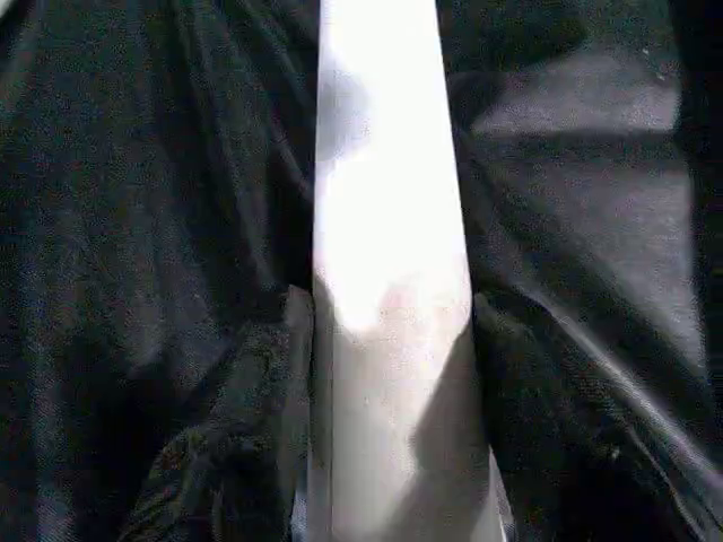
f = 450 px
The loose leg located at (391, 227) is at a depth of 4.0 inches.
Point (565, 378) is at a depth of 2.7 inches.
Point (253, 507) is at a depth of 2.5 inches.
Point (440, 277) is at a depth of 3.9 inches.
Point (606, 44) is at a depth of 5.7 inches.
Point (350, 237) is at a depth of 4.0 inches.
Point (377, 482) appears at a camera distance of 3.3 inches.
